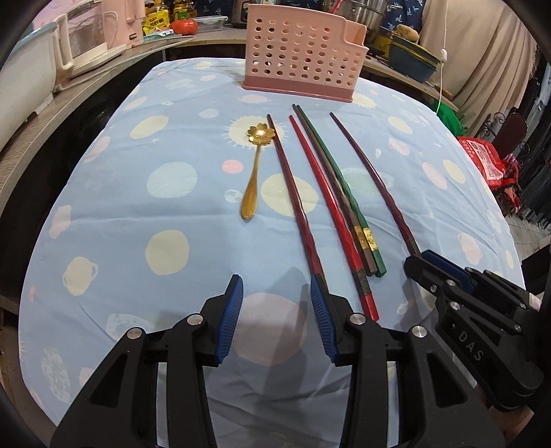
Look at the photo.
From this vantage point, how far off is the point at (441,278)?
Approximately 10.9 centimeters
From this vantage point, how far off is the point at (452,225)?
Approximately 18.3 centimeters
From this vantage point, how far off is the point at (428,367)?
Approximately 4.4 centimeters
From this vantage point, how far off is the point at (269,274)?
Approximately 13.7 centimeters
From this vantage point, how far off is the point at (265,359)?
Approximately 10.8 centimeters
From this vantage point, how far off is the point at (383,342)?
Approximately 6.0 centimeters
